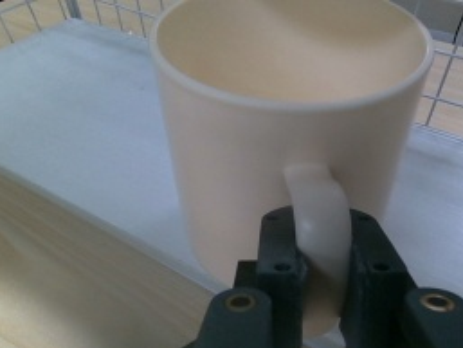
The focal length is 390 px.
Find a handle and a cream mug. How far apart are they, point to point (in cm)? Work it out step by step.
Handle: pixel (319, 199), depth ≈ 8.4 cm
Cream mug: pixel (276, 130), depth ≈ 8.9 cm
Offset in the image plane ≈ 1.8 cm
Depth offset = 8.9 - 8.4 = 0.5 cm
Total distance = sqrt(offset in the image plane^2 + depth offset^2) = sqrt(1.8^2 + 0.5^2) = 1.9 cm
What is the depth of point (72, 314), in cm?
16.8
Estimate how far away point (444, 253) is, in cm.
17.6
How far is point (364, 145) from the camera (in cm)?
9.6
